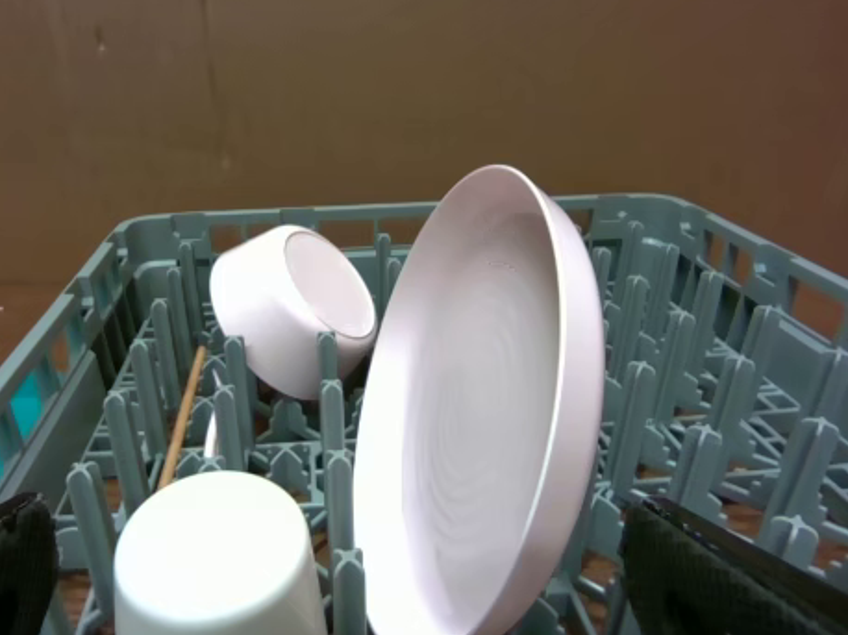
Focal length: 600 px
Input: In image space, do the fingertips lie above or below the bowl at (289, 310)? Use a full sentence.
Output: The fingertips appear below the bowl at (289, 310) in the image.
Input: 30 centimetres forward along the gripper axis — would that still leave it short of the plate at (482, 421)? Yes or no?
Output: no
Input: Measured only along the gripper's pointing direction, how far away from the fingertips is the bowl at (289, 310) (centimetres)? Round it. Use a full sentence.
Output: In the gripper's forward direction, the gap from the tips to the bowl at (289, 310) measures 24 centimetres.
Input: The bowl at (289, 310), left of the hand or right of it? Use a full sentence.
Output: Compared with the jaws, the bowl at (289, 310) is off to the left.
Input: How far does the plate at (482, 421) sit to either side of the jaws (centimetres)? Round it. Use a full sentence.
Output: The side-to-side move that centers the gripper on the plate at (482, 421) is 6 centimetres to the right.
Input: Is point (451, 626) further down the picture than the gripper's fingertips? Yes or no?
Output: Yes.
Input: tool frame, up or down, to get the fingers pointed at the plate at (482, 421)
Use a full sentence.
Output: In the gripper's own frame, the vertical direction toward the plate at (482, 421) is down.
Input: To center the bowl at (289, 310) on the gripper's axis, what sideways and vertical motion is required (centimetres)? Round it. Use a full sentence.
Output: To line the gripper up with the bowl at (289, 310) in its own frame, it should move 3 centimetres to the left and 7 centimetres down.
